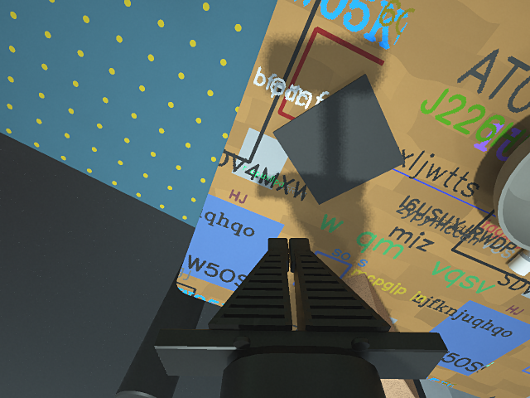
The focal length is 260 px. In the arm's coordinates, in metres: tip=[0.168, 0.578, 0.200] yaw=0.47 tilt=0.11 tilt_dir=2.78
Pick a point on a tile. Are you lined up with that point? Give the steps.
Tile: pixel (340, 142)
Spot straight below the gripper: (289, 159)
Error right in the image ≈ 0.039 m
Error up in the image ≈ 0.017 m
Image right, in the arm's axes = (cos(yaw), sin(yaw)) = (cos(0.47), sin(0.47)) = (0.892, 0.453)
Image up, in the arm's axes = (-sin(yaw), cos(yaw)) = (-0.453, 0.892)
Move = error right * image right + error up * image up = 0.039 * (0.892, 0.453) + 0.017 * (-0.453, 0.892) = (0.027, 0.033) m
Goal = tip + move = (0.168, 0.578) + (0.027, 0.033) = (0.195, 0.611) m
Length of the move = sqrt(0.027^2 + 0.033^2) = 0.043 m
Lined up (within 0.02 m)? 0.043 >= 0.02, so no
